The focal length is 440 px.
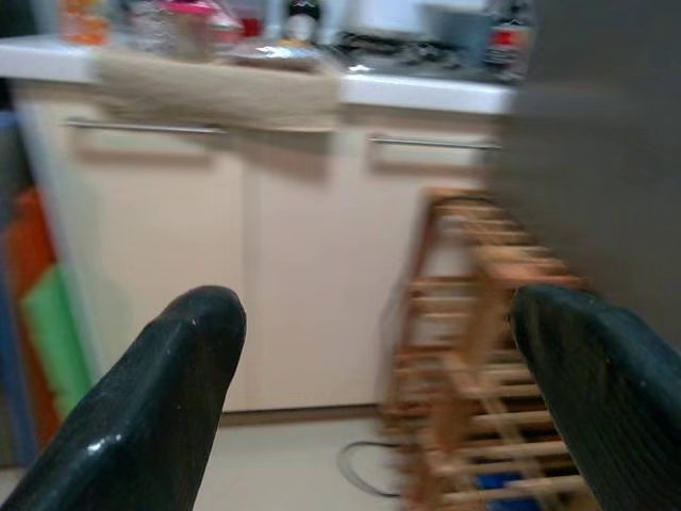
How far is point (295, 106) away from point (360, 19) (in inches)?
16.84

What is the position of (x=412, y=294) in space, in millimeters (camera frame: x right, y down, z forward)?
(129, 74, 827)

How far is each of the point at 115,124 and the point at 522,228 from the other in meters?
0.610

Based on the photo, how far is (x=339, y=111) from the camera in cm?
62.6

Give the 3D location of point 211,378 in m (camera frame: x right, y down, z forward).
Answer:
(-0.025, 0.023, 0.082)

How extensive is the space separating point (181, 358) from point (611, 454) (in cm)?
7.1

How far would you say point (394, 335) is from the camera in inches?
35.79

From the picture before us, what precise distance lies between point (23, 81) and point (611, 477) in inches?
29.00

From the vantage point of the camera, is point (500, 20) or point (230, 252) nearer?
point (230, 252)

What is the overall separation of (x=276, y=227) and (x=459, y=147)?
32.8cm

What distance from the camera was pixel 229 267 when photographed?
76.6 centimetres

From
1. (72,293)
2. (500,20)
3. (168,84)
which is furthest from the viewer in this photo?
(500,20)

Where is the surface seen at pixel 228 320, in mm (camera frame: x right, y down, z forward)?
(-24, 14, 91)

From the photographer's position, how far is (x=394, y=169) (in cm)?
71.0

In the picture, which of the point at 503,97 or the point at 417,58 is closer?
the point at 503,97

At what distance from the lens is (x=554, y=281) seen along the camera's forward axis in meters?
0.526

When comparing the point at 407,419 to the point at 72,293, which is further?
the point at 407,419

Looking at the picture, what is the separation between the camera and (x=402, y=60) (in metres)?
0.817

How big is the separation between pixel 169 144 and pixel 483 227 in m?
0.488

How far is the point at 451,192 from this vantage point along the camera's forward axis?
73.7 cm

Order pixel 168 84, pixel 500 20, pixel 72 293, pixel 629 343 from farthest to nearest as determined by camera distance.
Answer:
pixel 500 20, pixel 72 293, pixel 168 84, pixel 629 343

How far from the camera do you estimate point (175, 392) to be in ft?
0.219

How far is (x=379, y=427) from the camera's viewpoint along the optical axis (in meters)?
1.022
